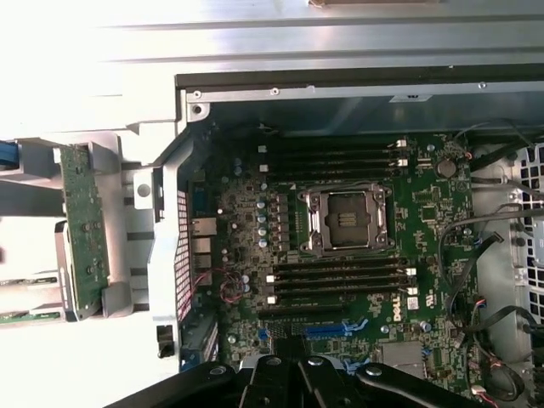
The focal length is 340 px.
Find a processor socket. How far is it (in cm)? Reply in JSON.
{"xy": [346, 217], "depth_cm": 36.1}
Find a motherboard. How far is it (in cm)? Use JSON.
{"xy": [320, 252], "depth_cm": 36.0}
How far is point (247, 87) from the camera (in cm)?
21.6
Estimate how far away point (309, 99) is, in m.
0.229
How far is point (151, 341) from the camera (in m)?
0.209
